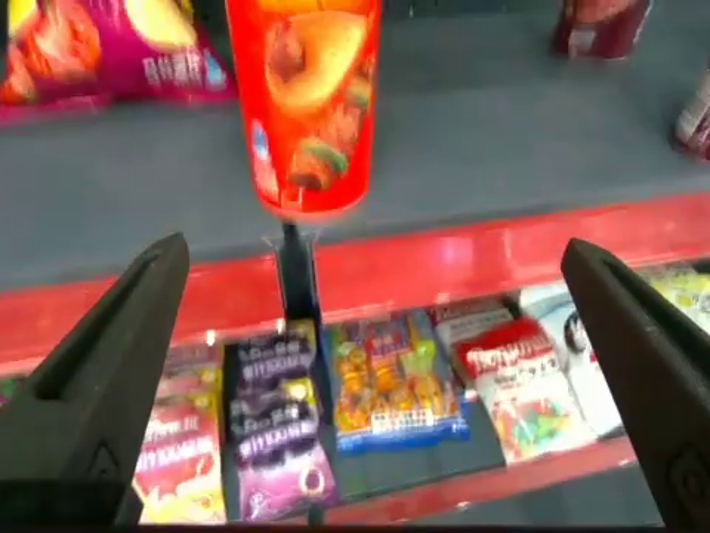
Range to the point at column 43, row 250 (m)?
0.222 m
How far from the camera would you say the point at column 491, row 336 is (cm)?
65.7 cm
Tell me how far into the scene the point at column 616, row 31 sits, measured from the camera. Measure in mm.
380 mm
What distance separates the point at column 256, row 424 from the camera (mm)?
587 mm
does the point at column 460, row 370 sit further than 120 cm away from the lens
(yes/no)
No
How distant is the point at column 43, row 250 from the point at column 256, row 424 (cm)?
41.8 cm
